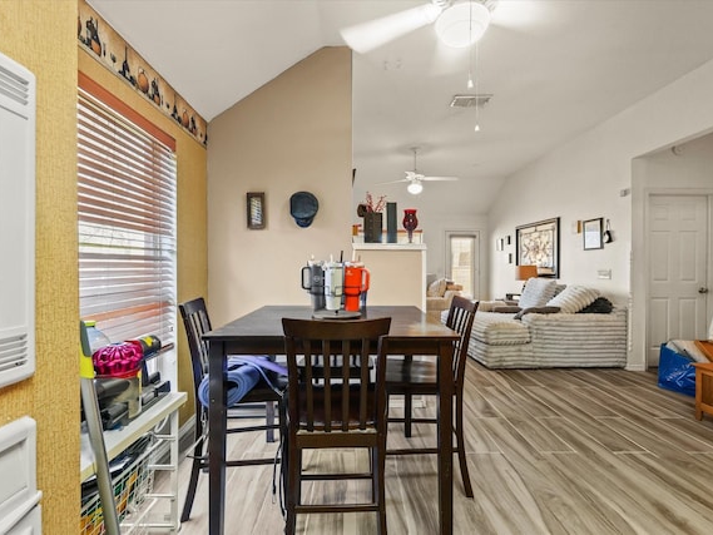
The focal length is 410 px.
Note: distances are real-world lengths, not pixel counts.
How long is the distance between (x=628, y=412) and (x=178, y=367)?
11.1 feet

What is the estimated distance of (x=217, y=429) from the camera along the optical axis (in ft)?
5.28

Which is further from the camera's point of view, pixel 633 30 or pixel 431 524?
pixel 633 30

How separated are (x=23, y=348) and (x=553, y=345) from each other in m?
4.94

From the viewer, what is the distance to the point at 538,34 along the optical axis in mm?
3155

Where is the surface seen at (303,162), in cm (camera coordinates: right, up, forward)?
(-43, 86, 335)

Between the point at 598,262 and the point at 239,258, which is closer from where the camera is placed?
the point at 239,258

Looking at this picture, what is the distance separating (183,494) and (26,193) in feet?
6.74

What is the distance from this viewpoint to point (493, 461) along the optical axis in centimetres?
241

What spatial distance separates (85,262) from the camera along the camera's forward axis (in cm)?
181

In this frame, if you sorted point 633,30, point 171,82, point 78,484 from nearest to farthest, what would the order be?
point 78,484 < point 171,82 < point 633,30

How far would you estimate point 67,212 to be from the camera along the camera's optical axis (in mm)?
638

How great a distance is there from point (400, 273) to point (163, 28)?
226cm

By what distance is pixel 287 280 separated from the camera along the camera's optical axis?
3361mm

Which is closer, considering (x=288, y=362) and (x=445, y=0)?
(x=288, y=362)

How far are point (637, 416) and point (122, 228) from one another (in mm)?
3774

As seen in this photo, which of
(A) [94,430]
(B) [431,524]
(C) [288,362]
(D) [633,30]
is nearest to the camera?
(A) [94,430]

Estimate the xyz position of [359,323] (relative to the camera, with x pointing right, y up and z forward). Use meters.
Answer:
(0.01, -0.19, 1.39)

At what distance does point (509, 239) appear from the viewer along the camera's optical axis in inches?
334

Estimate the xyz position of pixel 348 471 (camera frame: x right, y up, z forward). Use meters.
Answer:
(-0.04, -1.15, 2.30)

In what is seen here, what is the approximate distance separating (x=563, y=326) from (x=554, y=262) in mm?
2116

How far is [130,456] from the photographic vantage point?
56.4 inches

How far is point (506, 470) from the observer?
2303 mm
